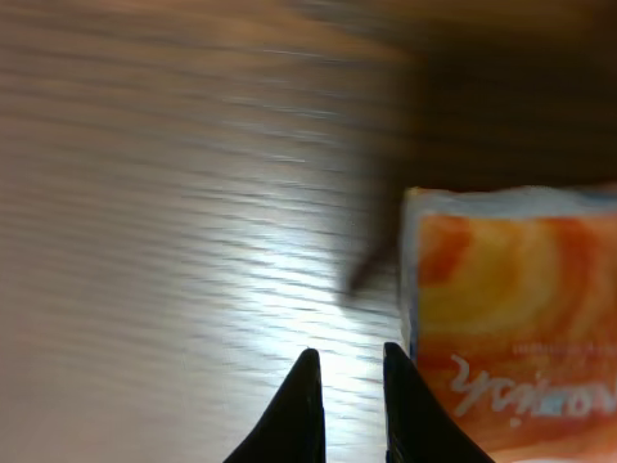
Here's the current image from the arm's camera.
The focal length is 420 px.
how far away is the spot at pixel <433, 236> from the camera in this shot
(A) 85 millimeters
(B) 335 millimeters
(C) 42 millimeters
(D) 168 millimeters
A

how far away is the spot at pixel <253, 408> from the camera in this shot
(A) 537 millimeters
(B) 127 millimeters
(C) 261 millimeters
B

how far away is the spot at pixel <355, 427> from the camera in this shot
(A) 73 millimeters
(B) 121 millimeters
B

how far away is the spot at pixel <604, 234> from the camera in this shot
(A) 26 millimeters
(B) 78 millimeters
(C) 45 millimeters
B

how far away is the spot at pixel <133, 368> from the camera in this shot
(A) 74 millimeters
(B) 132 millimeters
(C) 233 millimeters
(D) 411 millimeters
B

